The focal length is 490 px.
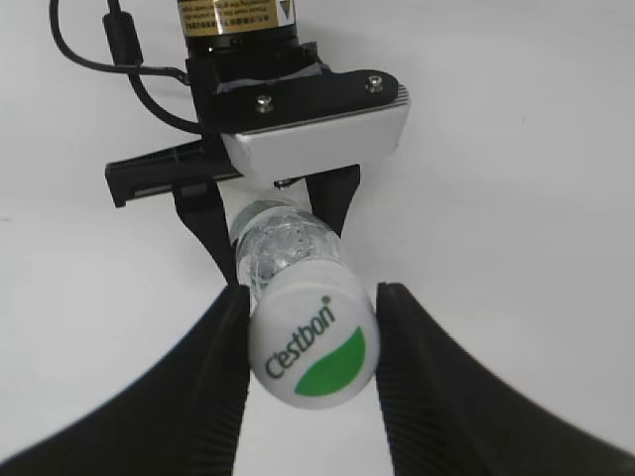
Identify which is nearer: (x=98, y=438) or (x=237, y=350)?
(x=98, y=438)

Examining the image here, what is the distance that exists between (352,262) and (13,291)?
23.2 cm

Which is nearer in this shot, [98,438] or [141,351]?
[98,438]

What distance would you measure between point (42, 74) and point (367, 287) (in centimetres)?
26.7

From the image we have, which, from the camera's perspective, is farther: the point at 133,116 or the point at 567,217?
the point at 567,217

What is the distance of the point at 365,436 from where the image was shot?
0.385 metres

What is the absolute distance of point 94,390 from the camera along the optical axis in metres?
0.339

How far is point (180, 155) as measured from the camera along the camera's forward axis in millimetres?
253

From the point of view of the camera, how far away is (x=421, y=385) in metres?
0.079

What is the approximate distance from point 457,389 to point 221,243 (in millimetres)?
199

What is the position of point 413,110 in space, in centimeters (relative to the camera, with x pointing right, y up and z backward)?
(7.2, 8.4, -37.4)

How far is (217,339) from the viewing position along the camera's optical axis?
9.1cm

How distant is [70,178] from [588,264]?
1.350 ft

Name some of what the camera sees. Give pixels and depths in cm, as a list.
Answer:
- bottle [284, 244]: 23.0 cm
- white cap [312, 343]: 10.9 cm

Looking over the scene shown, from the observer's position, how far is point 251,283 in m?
0.239

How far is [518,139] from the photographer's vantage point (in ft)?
1.301

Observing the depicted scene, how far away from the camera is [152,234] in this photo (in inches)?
13.34

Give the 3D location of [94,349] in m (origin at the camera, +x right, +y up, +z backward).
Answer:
(-0.155, -0.089, -0.337)
